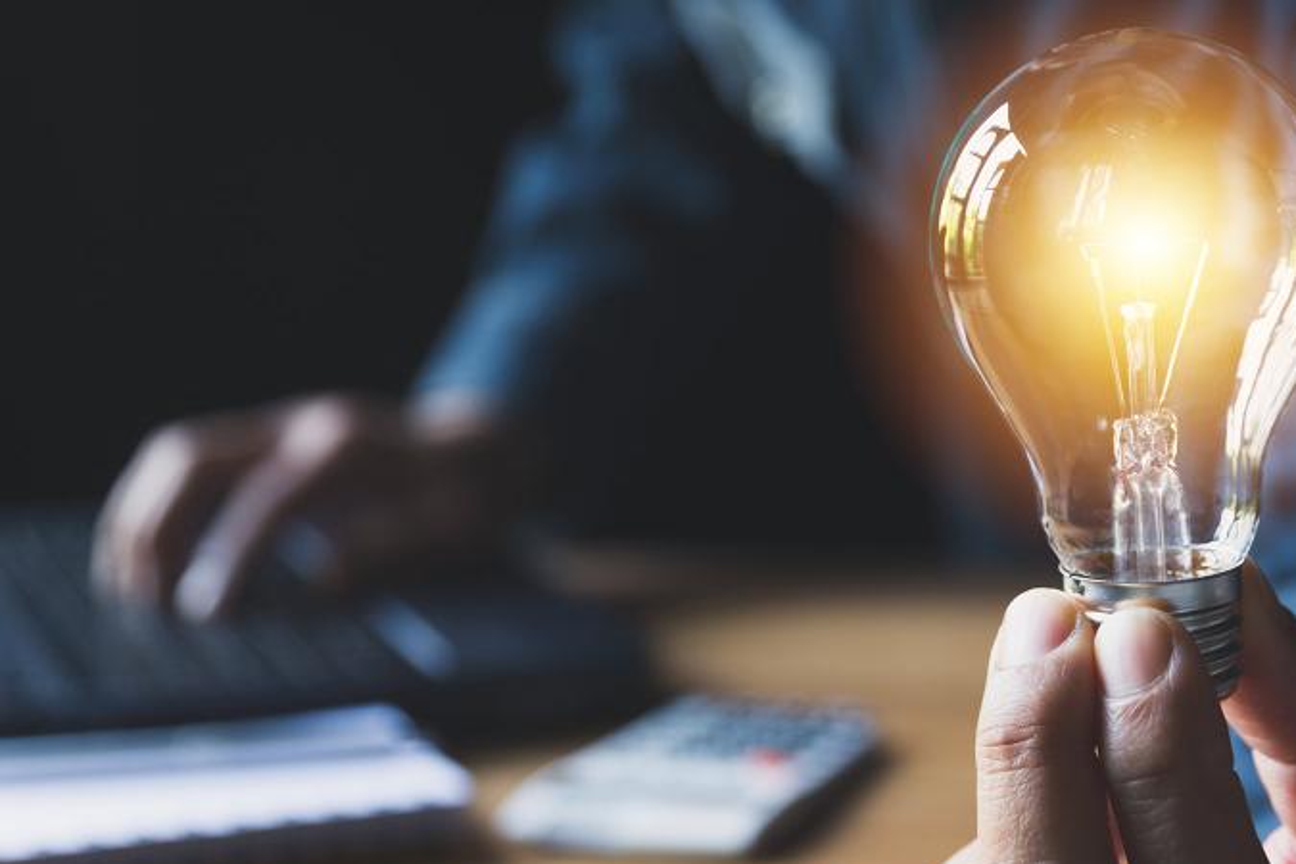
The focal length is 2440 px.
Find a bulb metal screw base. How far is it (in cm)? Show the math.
Pixel: (1183, 605)
Endpoints: (1062, 569), (1241, 636)
Span in pixels = √((1241 - 1062)² + (636 - 569)²) = 191 px
Actual span ≈ 2.6 cm
Distance from the camera = focal length × actual span / span in pixels = 2440 × 2.6 / 191 = 33.2 cm
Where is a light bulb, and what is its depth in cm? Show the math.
Pixel: (1143, 300)
Endpoints: (1126, 29), (1224, 692)
Span in pixels = √((1224 - 1126)² + (692 - 29)²) = 670 px
Actual span ≈ 9.9 cm
Distance from the camera = focal length × actual span / span in pixels = 2440 × 9.9 / 670 = 36.1 cm
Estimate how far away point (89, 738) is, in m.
0.517
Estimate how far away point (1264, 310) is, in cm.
36.1
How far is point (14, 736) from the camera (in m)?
0.513
